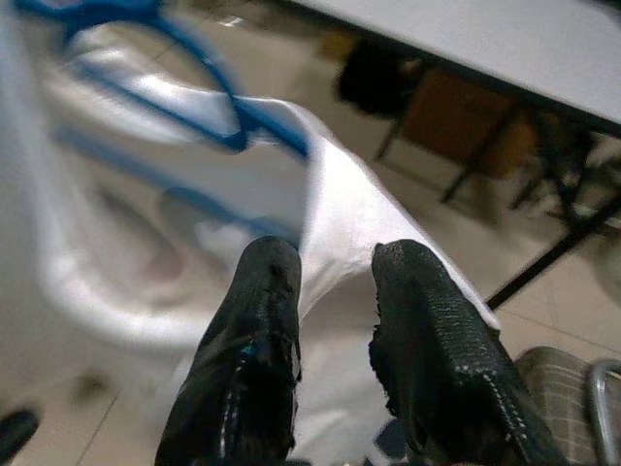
does the camera sit more than 100 mm from the spot at pixel column 441, row 335
Answer yes or no.
no
Could you estimate how far the spot at pixel column 611, row 394 is from the camera?
566 mm
Work out how far the spot at pixel column 275, row 295 is from the camera's viewpoint.
72 mm
Compute the depth of the spot at pixel column 571, row 403 in camera coordinates.
563 mm
What's the camera depth reading for the spot at pixel column 456, row 66?
526 mm
Give me the range from the camera to the spot at pixel column 463, row 67.
526 mm
